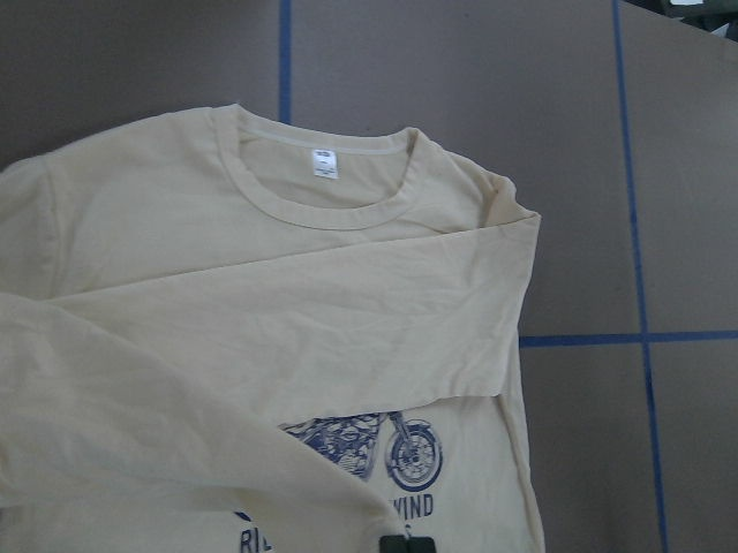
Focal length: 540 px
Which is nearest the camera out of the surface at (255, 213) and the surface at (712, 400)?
surface at (255, 213)
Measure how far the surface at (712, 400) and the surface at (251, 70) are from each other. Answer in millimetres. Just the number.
593
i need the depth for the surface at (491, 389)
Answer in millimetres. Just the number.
443
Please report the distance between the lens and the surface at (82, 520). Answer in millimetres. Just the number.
327
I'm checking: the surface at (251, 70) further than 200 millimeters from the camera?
Yep
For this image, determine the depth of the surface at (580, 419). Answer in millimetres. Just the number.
513
